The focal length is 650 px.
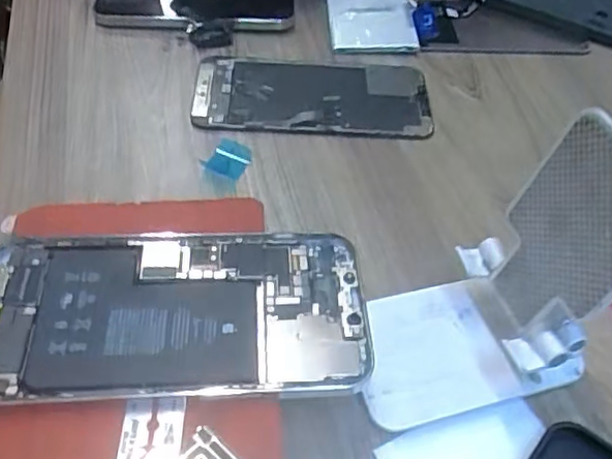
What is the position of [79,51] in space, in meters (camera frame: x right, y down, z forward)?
(-0.163, -0.128, 0.466)

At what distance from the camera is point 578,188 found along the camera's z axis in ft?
0.842

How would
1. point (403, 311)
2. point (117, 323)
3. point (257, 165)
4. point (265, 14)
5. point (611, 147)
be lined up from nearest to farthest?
point (611, 147), point (117, 323), point (403, 311), point (257, 165), point (265, 14)

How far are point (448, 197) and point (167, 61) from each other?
8.67 inches

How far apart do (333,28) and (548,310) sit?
0.889 feet

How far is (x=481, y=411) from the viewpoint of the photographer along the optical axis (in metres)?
0.292

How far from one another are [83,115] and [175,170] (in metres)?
0.086

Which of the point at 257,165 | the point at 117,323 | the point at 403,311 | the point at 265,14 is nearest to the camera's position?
the point at 117,323

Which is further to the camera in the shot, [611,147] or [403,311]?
[403,311]

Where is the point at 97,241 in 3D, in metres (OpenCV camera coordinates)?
(-0.093, 0.005, 0.292)

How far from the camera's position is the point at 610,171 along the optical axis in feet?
0.796

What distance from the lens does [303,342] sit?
0.266 metres

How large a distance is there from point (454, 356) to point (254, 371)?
0.102 metres

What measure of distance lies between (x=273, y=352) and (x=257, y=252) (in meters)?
0.051

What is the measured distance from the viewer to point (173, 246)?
291 mm

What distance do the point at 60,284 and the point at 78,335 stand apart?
0.027 metres

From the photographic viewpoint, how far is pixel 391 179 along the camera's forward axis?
0.379 metres

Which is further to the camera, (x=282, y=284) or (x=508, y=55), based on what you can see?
(x=508, y=55)

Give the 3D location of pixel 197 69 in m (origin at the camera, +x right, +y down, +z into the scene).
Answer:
(-0.074, -0.109, 0.442)

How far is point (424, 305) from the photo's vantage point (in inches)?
12.77

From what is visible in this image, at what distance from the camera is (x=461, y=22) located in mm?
499

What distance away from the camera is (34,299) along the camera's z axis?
27.2 cm

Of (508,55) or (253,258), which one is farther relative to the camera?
(508,55)
